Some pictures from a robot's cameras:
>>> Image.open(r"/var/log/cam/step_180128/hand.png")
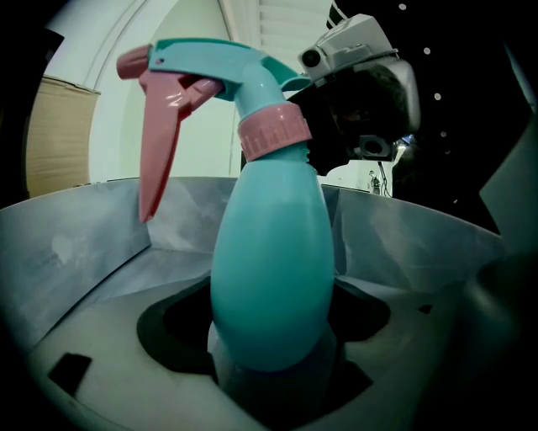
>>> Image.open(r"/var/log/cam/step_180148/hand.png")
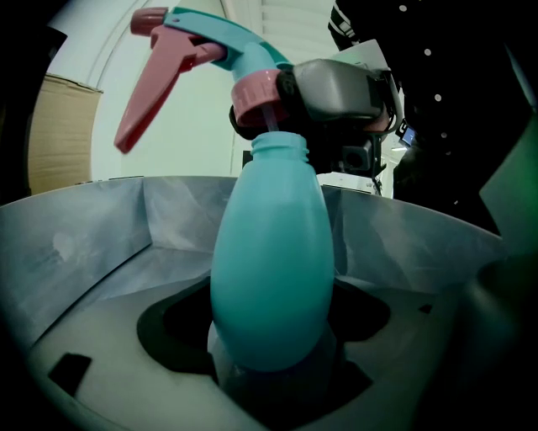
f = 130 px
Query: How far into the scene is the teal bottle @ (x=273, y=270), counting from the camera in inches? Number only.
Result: 2.1
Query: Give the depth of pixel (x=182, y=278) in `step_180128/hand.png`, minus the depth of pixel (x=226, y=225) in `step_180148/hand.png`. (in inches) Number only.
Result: 3.4
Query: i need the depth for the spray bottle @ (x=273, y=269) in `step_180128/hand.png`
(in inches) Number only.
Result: 2.1
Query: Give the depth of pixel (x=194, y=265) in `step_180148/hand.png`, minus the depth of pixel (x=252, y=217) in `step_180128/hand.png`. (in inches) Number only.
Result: 4.6
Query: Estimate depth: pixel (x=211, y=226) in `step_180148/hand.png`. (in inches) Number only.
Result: 7.7
